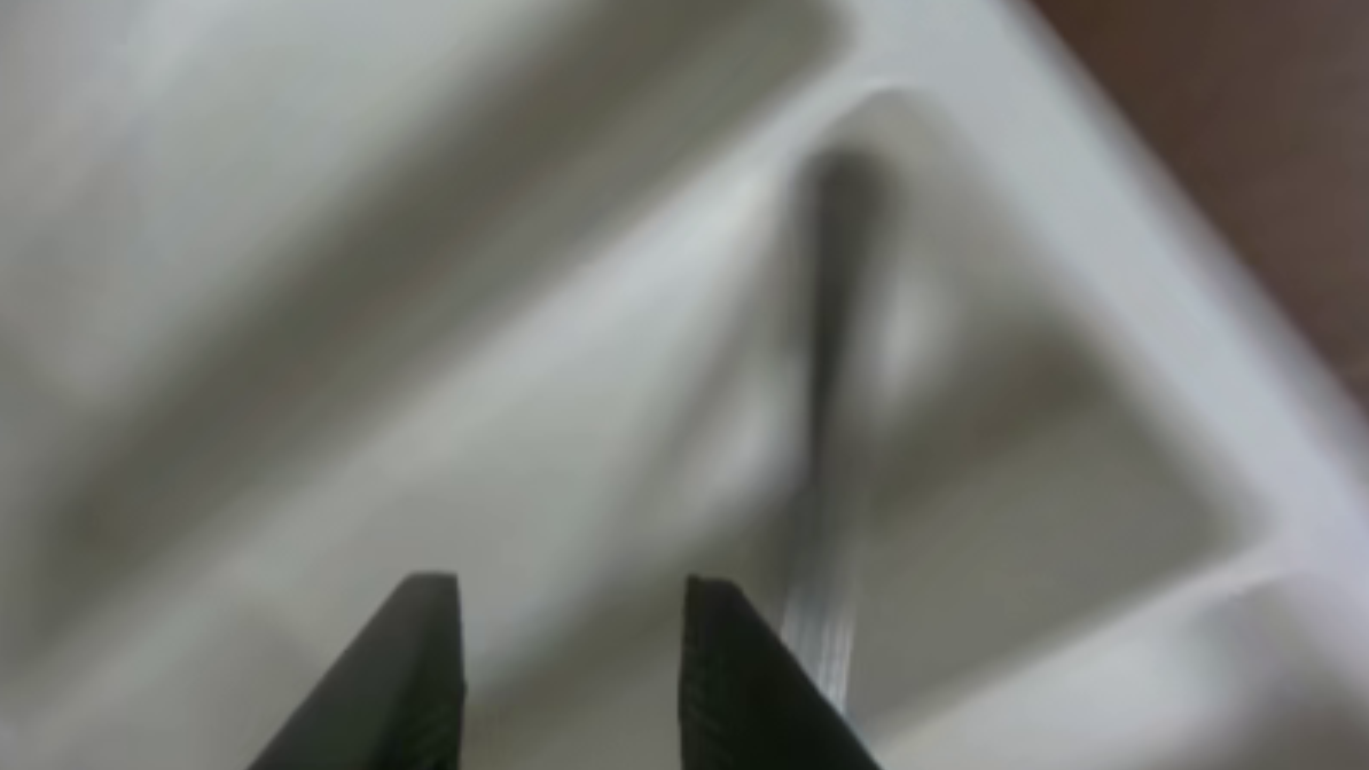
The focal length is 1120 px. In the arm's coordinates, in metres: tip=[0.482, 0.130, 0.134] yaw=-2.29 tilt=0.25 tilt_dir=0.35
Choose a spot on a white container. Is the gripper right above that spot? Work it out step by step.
White container: pixel (197, 297)
Going straight down, the gripper lands at: (713, 193)
Offset right in the picture ≈ -0.116 m
Offset up in the picture ≈ -0.033 m
Picture right, in the arm's axes = (cos(yaw), sin(yaw)) = (cos(-2.29), sin(-2.29)) = (-0.659, -0.752)
Picture up, in the arm's axes = (-sin(yaw), cos(yaw)) = (0.752, -0.659)
Move = offset right × picture right + offset up × picture up = -0.116 × (-0.659, -0.752) + (-0.033) × (0.752, -0.659) = (0.052, 0.109) m
New position = tip + move = (0.482, 0.130) + (0.052, 0.109) = (0.534, 0.239) m
Distance to move = √(0.052² + 0.109²) = 0.121 m
Lined up (within 0.02 m)? 0.121 ≥ 0.02, so no
